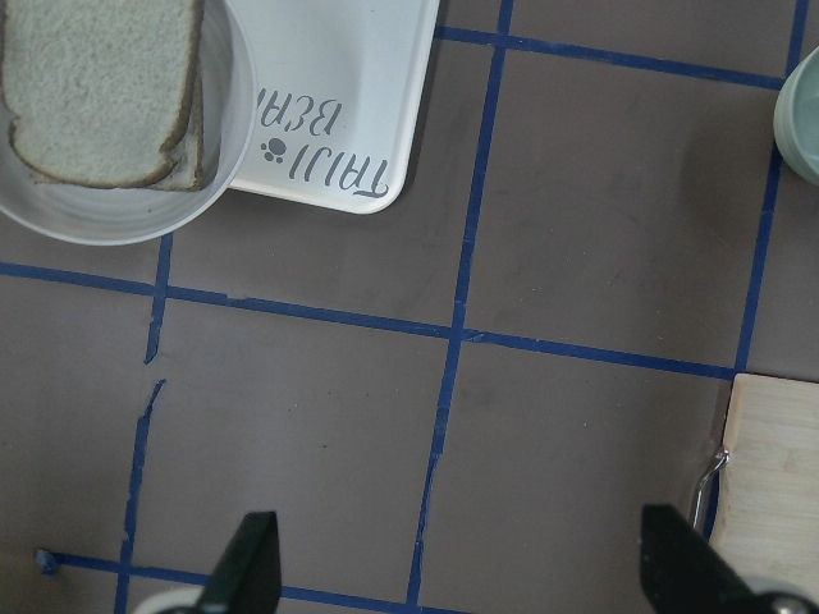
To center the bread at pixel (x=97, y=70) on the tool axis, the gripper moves 20.9 cm to the left and 18.6 cm up.
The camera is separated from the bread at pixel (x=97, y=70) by 36.7 cm.
